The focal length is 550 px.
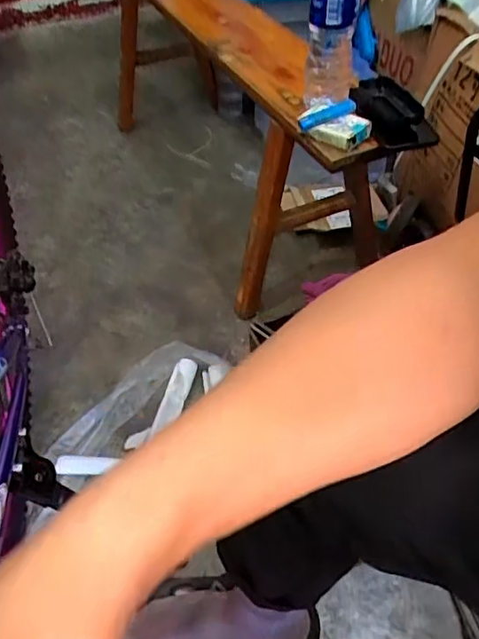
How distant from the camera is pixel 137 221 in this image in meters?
1.247

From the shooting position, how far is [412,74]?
1269mm

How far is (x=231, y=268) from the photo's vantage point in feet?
3.791

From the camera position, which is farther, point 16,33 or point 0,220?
point 16,33

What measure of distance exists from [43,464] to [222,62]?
28.66 inches

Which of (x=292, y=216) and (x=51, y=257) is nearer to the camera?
(x=292, y=216)

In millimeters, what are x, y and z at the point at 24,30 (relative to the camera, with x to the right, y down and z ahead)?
(-699, -939, 1794)

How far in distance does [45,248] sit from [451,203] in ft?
2.788

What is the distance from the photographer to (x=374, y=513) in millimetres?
304

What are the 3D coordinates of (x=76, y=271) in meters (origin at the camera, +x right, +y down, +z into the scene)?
(-0.338, -0.100, 1.148)

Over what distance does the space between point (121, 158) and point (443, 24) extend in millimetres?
829

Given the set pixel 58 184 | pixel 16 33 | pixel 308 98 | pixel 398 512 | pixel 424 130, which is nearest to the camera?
pixel 398 512

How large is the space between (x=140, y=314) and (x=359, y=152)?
0.544 meters

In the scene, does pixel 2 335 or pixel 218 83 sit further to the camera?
pixel 218 83

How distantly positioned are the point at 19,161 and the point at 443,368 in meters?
1.295

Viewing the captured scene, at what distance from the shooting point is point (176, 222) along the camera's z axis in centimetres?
123.4

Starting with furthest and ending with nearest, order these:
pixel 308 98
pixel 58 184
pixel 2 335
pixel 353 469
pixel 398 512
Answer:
pixel 58 184
pixel 308 98
pixel 2 335
pixel 398 512
pixel 353 469

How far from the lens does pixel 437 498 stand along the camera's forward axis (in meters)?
0.296

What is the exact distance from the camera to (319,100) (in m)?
0.792

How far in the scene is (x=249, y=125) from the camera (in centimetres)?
144.4

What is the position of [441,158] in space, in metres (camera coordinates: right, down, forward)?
(0.371, -0.296, 0.996)

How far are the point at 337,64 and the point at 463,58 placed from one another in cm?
32.3

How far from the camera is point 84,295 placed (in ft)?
3.624
